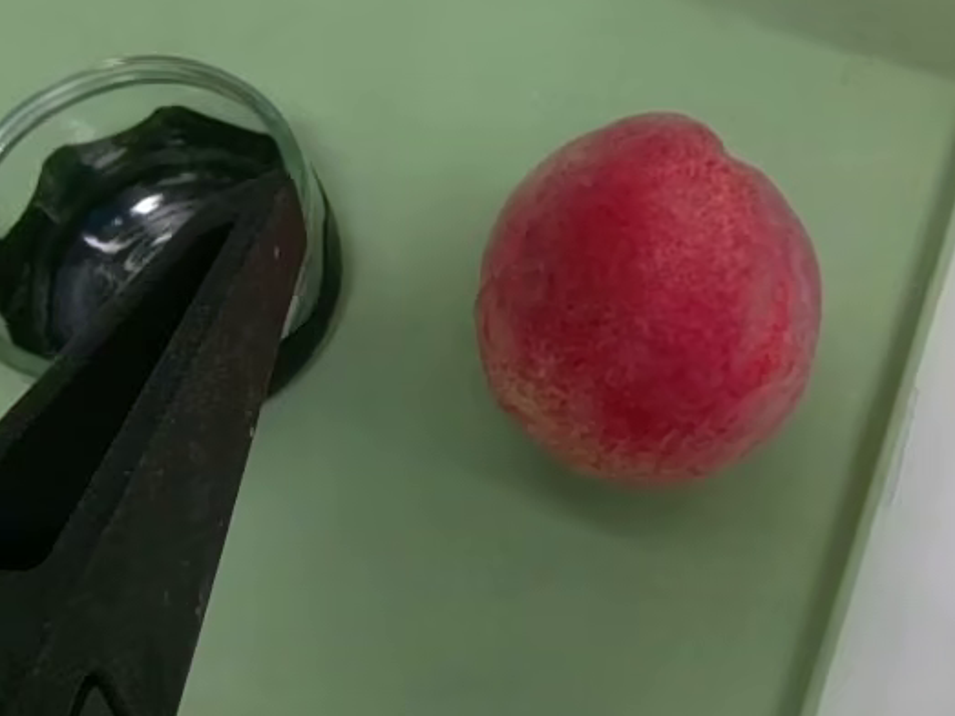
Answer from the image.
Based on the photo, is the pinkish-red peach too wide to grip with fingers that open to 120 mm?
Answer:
no
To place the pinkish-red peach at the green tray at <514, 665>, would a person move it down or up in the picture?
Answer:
down
